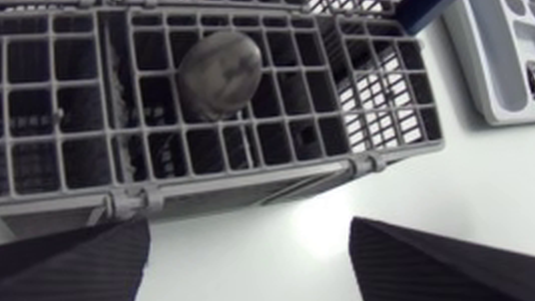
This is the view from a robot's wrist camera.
What does the spoon bowl measure across?
[A] 6.1 cm
[B] 2.8 cm
[C] 1.3 cm
[D] 0.6 cm
=> B
Depth reading at the basket?
[A] 7.6 cm
[B] 3.5 cm
[C] 16.4 cm
[D] 1.6 cm
=> C
From the camera, how far is the spoon bowl?
[A] 38.7 cm
[B] 9.8 cm
[C] 15.5 cm
[D] 24.5 cm
=> C
